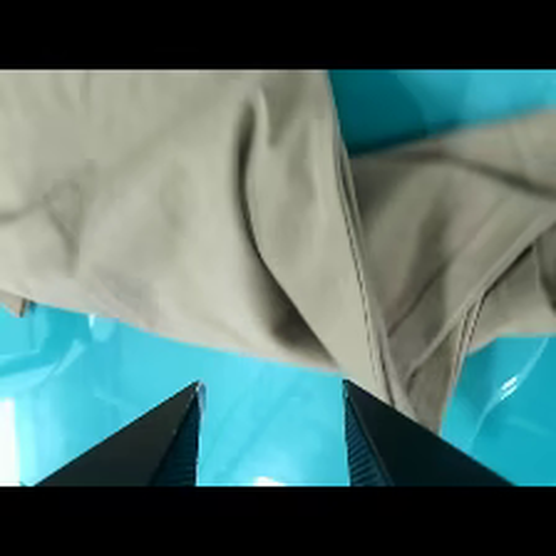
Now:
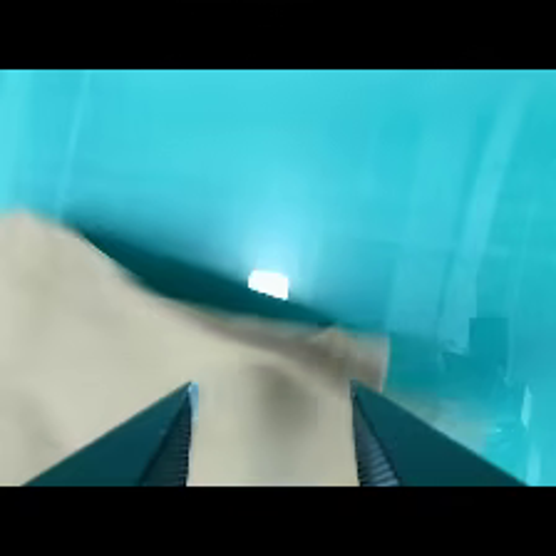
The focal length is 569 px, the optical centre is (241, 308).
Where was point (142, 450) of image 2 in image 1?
on the gripper
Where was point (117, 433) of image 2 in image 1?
on the gripper
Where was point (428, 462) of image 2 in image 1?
on the gripper
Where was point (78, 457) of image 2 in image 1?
on the gripper
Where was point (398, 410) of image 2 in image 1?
on the gripper
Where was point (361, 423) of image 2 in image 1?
on the gripper
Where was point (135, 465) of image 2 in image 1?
on the gripper
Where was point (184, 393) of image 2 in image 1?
on the gripper
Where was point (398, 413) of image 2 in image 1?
on the gripper
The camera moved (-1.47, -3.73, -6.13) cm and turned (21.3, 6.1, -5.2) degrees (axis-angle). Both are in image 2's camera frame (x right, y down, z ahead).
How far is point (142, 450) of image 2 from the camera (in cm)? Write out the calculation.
Match in image 1: it moves with the camera, so can't triangulate
Depth by eye ≈ 11.9 cm
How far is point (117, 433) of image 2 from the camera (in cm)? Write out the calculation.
Match in image 1: it moves with the camera, so can't triangulate
Depth by eye ≈ 12.8 cm
